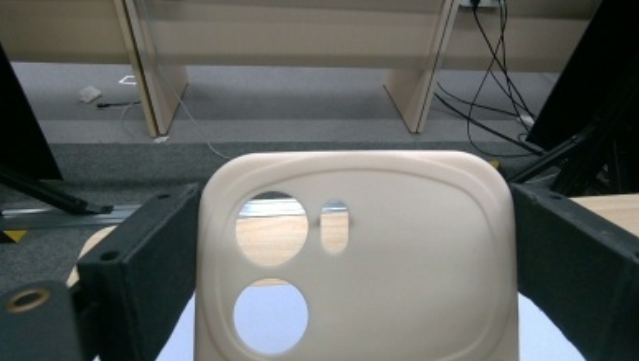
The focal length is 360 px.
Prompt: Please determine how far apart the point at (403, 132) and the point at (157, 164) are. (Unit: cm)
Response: 108.8 cm.

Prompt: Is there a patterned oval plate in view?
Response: No.

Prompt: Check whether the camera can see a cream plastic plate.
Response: Yes.

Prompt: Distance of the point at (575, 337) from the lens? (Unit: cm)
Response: 7.5 cm.

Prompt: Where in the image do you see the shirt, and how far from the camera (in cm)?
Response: Not in view.

